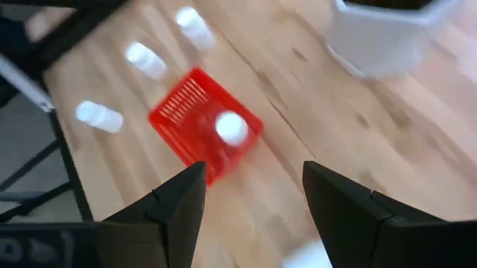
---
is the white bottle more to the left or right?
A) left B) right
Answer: A)
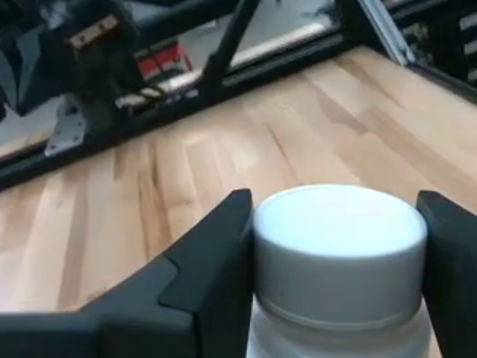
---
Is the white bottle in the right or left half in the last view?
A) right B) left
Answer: A)
